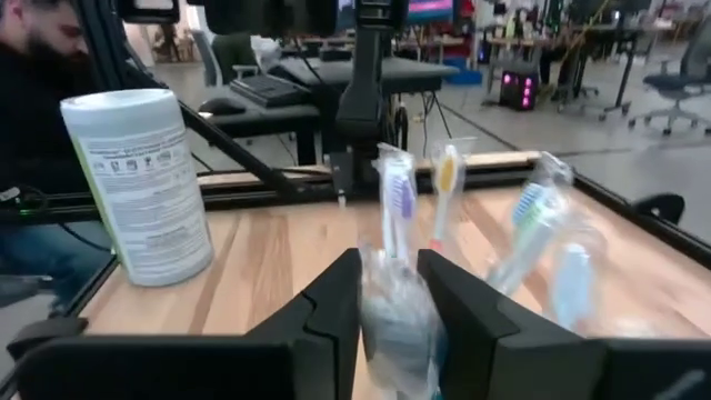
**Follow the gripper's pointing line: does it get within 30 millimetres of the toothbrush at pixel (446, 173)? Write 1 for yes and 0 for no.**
0

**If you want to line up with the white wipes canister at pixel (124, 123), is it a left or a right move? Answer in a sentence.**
Aligning the TCP with the white wipes canister at pixel (124, 123) requires a shift to the left.

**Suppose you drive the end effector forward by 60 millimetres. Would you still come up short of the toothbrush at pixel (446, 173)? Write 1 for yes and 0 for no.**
1

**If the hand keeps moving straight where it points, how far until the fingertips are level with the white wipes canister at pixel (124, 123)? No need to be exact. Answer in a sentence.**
Moving straight along its axis, the tool tip reaches the level of the white wipes canister at pixel (124, 123) after 10 inches.

